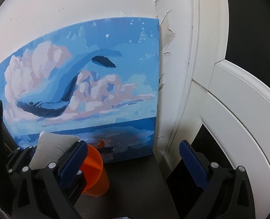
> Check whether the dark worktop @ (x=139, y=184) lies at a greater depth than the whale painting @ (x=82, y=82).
Yes
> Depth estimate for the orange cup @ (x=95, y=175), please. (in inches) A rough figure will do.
12 in
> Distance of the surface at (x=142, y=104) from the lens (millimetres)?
252 mm
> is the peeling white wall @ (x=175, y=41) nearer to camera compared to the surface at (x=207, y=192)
No
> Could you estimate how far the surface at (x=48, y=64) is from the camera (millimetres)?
156 mm
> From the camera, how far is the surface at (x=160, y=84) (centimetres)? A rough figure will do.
27 cm
